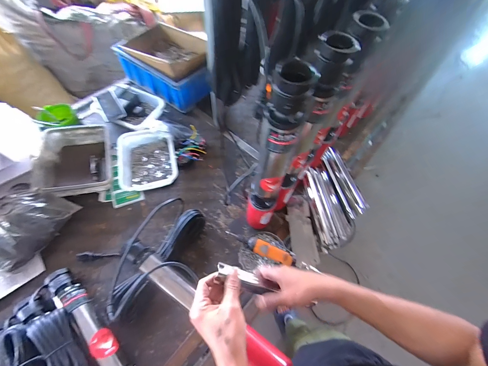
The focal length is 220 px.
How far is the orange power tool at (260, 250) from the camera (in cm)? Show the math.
Edges: (225, 231), (295, 262)
Physical size parallel to the image plane ≈ 22.1 cm
Size in the image = √((295 − 225)² + (262 − 231)²) = 77 px
Distance from the camera = focal length × physical size ÷ size in the image = 220 × 22.1 ÷ 77 = 63.1 cm
